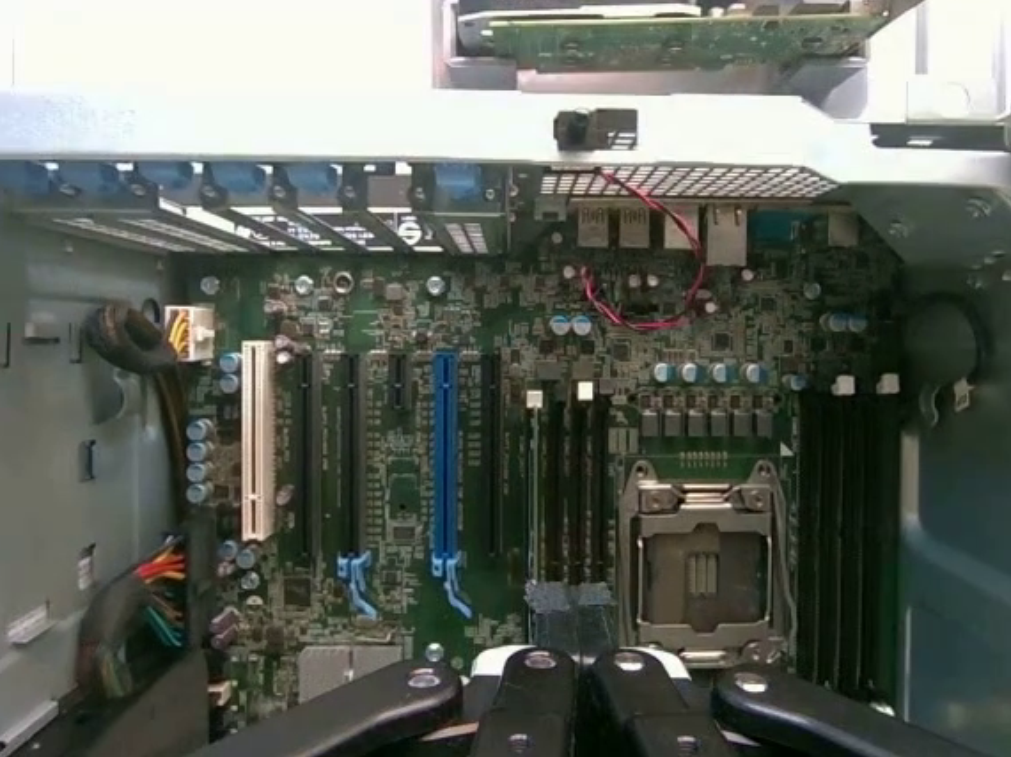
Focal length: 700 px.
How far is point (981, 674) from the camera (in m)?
0.269
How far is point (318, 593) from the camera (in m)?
0.317
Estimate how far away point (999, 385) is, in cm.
26.2
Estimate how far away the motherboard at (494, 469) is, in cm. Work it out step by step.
Actual size ≈ 27.4 cm
Opposite edges: (194, 494), (798, 444)
Apparent size = √((798 − 194)² + (494 − 444)²) = 606 px
Distance from the camera = focal length × actual size ÷ apparent size = 700 × 27.4 ÷ 606 = 31.7 cm
